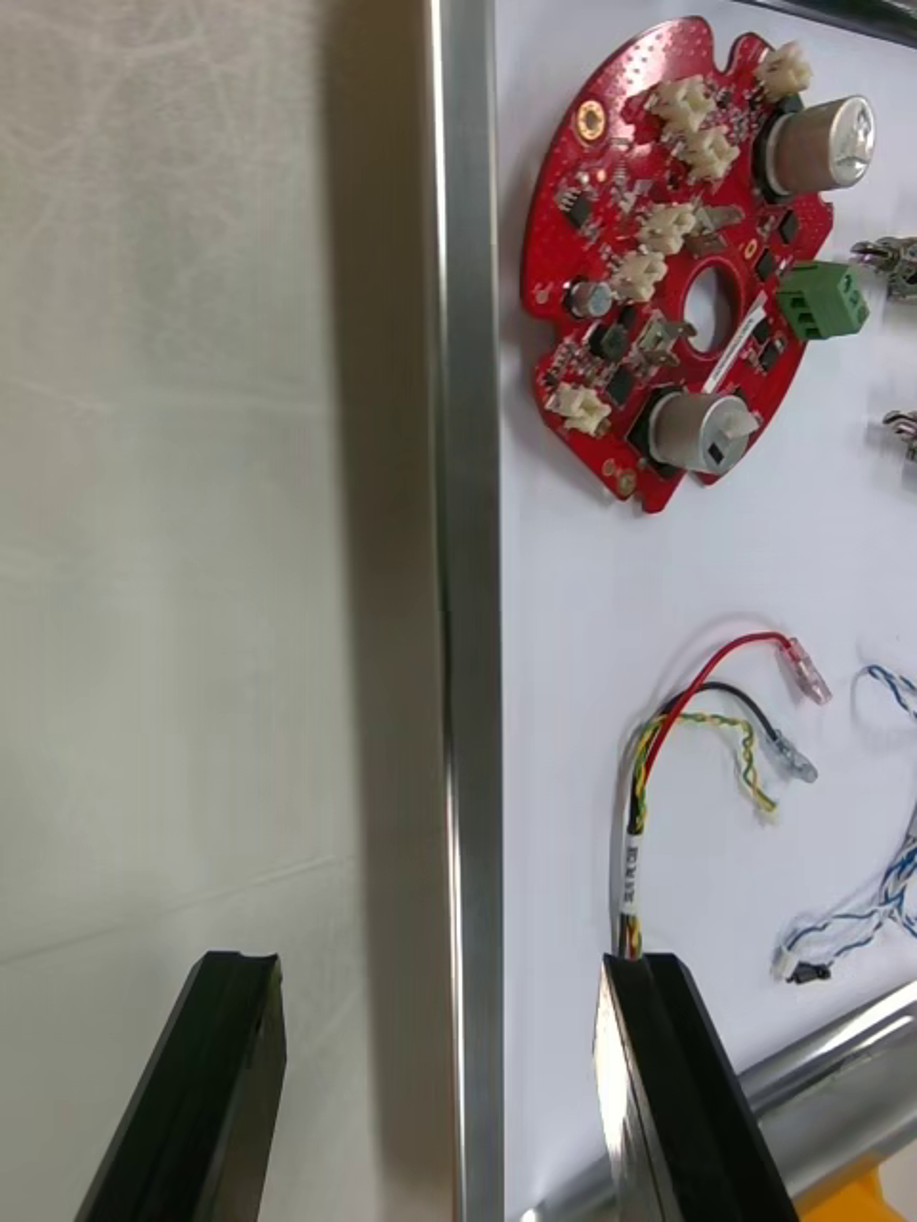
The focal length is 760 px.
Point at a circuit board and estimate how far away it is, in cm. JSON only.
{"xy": [600, 180], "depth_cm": 14.8}
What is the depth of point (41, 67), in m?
0.11
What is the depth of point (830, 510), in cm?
21.4
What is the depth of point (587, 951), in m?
0.21
